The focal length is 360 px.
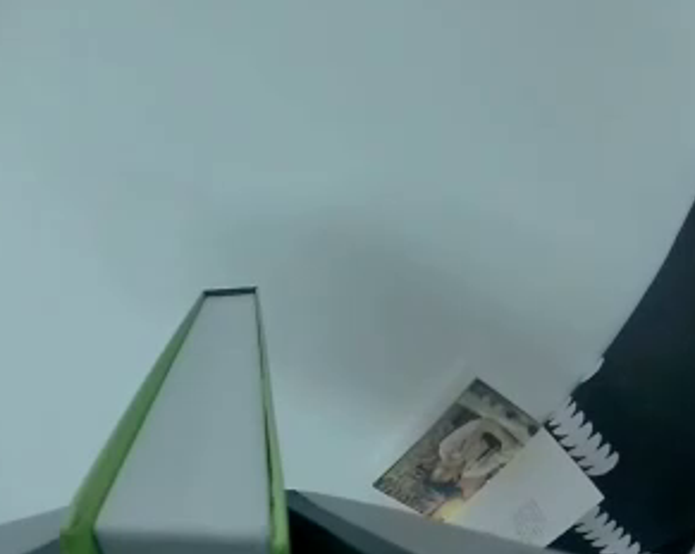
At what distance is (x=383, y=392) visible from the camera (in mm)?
521

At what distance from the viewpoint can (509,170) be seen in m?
0.526

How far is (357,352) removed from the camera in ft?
1.715

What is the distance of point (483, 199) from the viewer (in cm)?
52.7

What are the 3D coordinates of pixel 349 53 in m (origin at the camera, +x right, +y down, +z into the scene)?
(0.020, -0.342, 0.543)

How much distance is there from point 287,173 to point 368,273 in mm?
187

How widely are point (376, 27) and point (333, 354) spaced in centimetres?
50.5

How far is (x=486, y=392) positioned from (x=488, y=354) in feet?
0.174

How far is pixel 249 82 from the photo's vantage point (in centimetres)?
53.7

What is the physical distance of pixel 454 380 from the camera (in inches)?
20.44

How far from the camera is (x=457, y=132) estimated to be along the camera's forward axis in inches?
20.91

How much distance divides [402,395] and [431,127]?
14.97 inches

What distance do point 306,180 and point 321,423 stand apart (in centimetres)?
35.9

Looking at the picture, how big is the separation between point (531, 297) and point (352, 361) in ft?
0.875

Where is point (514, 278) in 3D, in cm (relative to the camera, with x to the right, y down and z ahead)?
(23.3, -0.2, 52.1)

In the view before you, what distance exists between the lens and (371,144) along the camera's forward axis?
1.758 ft

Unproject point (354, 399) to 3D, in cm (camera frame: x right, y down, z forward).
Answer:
(1.6, 17.7, 51.9)

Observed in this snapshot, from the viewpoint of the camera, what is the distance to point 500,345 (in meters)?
0.519
